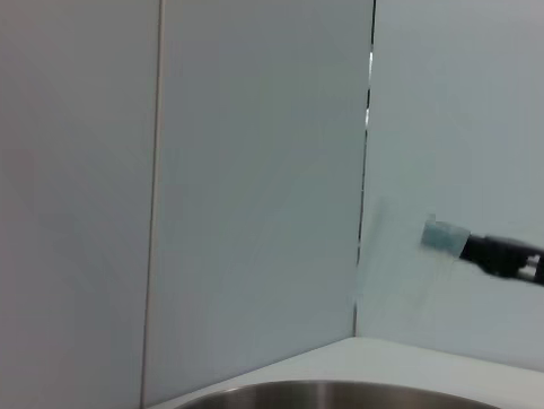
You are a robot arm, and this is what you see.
How much farther into the scene does point x=388, y=295 lie than point x=52, y=120?
Answer:
40.0 cm
the depth at point x=61, y=313?
Answer:
54.4 cm
Is it the case that point x=421, y=128 lies farther from the camera than point x=46, y=181? Answer yes or no.
Answer:
yes
Point x=378, y=163 — depth?
Answer:
93.1 cm
Estimate, in the real 3D scene, the distance from point x=46, y=181 to point x=52, y=120.
Answer:
4.6 cm
Along the viewing direction, how far away is point x=491, y=191?
Answer:
84.5 cm
Could you work out the distance between point x=378, y=163 and point x=421, y=128?
Answer:
7.5 cm
